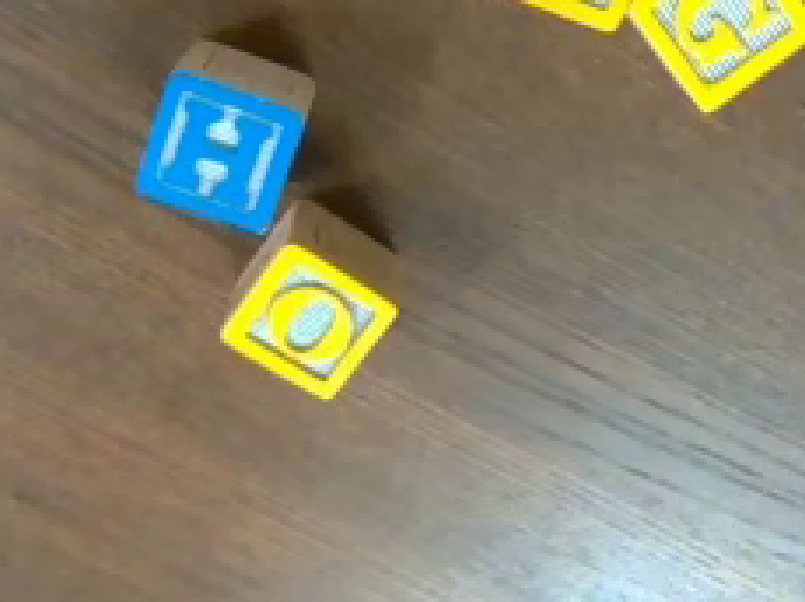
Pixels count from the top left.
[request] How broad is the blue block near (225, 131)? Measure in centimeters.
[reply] Around 3.0 centimeters
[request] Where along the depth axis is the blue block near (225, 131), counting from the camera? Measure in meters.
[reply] Around 0.244 meters
